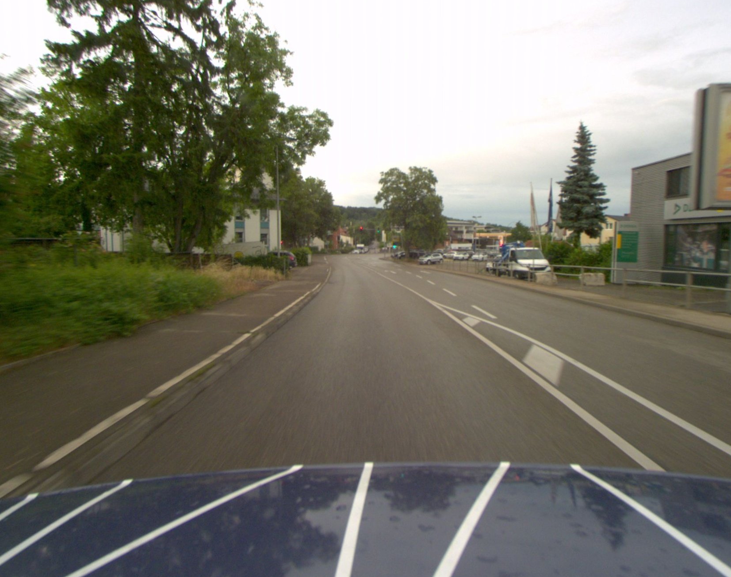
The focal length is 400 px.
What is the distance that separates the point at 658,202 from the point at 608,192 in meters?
8.21

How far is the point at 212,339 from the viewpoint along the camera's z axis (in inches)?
305

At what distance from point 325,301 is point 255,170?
1443cm

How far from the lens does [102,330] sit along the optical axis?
23.1 feet

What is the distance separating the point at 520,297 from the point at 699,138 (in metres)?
7.00

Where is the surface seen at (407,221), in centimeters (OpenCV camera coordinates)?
(677, -1089, 6392)

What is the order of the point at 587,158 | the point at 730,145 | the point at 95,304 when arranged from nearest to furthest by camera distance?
the point at 95,304 < the point at 730,145 < the point at 587,158

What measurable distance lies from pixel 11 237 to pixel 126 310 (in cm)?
243

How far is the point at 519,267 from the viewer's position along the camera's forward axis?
81.1 ft

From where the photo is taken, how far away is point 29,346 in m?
5.68

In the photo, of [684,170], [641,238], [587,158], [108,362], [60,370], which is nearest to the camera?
[60,370]

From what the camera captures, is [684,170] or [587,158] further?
[587,158]

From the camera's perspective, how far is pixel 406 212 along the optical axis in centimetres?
6528

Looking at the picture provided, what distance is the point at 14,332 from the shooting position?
6.16m

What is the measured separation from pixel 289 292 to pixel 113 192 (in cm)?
977

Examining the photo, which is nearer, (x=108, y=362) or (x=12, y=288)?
(x=108, y=362)

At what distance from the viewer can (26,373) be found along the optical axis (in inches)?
211

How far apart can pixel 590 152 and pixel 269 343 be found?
31168mm

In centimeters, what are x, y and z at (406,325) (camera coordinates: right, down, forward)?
(98, 85, 951)

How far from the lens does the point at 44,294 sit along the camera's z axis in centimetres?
690

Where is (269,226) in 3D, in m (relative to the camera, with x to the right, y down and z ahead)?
(-11.26, -7.33, 46.98)

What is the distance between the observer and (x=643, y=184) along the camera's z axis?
23.0 meters

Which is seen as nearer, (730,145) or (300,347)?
(300,347)
